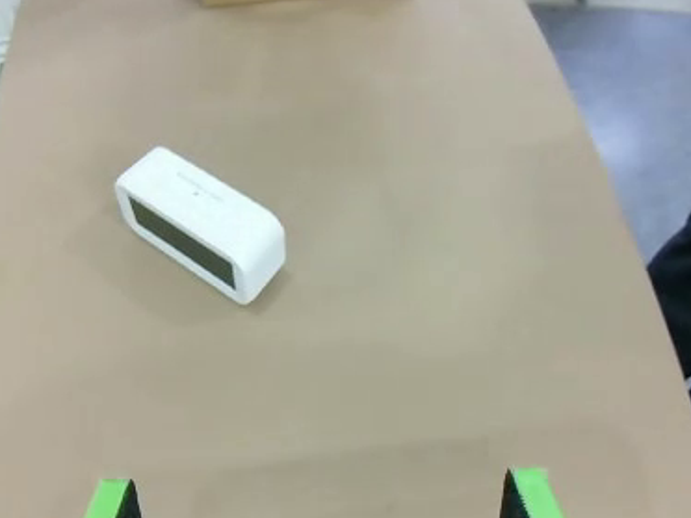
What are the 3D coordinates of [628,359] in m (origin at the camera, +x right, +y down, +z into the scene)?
(0.231, 0.079, 0.515)

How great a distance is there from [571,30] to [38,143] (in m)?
1.95

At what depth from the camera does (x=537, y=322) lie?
0.53 m

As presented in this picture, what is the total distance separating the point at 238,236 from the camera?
476 millimetres

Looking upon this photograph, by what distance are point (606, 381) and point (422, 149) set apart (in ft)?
0.87

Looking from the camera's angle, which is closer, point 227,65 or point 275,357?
point 275,357

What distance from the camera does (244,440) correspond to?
0.47 metres

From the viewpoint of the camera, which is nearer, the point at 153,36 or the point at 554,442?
the point at 554,442

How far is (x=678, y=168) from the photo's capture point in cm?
184.1

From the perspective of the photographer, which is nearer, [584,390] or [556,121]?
[584,390]

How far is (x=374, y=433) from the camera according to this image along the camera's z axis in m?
0.48

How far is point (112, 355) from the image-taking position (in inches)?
19.71

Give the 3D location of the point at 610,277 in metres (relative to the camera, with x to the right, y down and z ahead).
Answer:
(0.228, 0.014, 0.555)

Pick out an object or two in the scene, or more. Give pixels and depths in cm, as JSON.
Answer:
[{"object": "bare clock", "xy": [201, 225], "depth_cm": 48.0}]

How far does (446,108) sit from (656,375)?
317 mm

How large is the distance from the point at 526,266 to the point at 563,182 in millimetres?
104

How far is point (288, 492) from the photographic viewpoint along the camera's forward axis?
452 mm

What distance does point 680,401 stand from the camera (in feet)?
1.63
